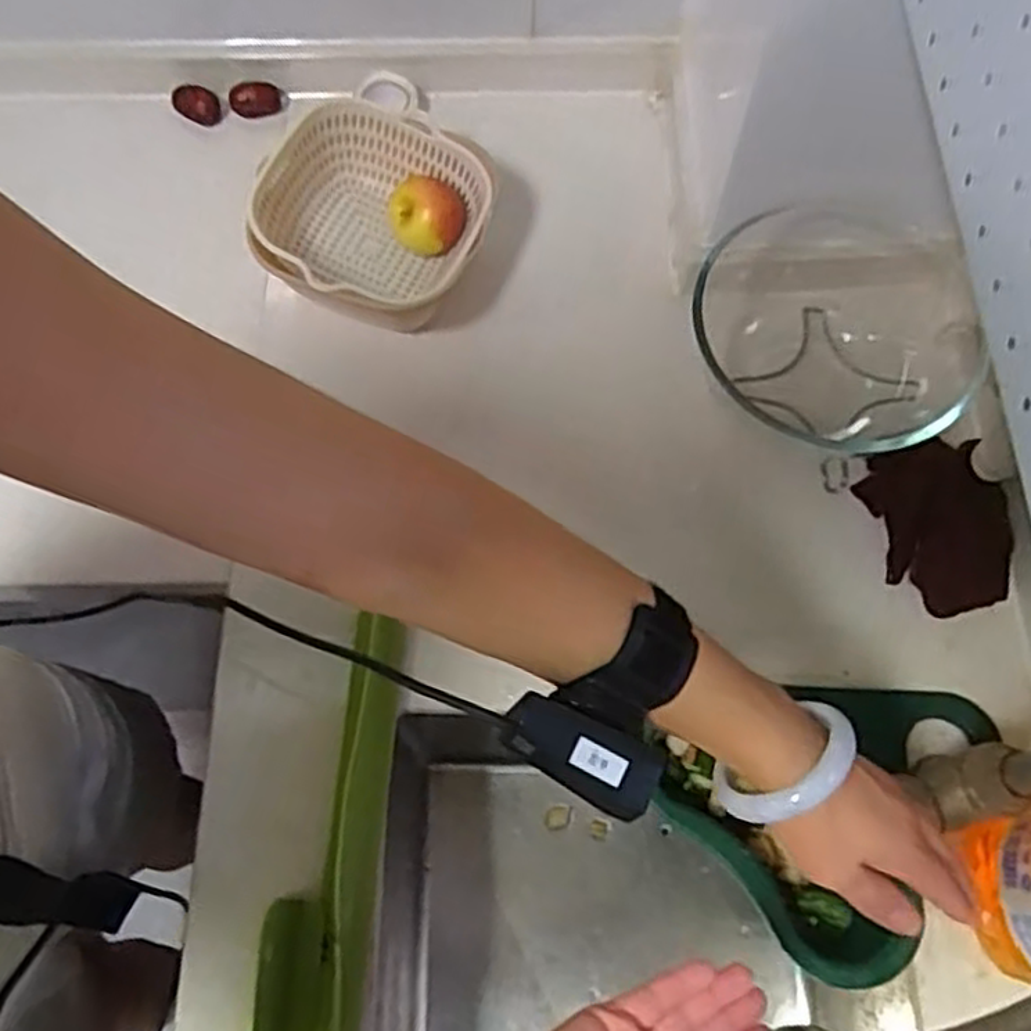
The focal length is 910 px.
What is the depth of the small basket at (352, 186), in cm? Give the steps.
Edge pixels: (416, 87), (282, 281)
Physical span ≈ 19.7 cm
Span in pixels = sqrt((416 - 282)^2 + (281 - 87)^2) = 236 px
Depth = focal length * physical span / span in pixels = 910 * 19.7 / 236 = 76.0 cm
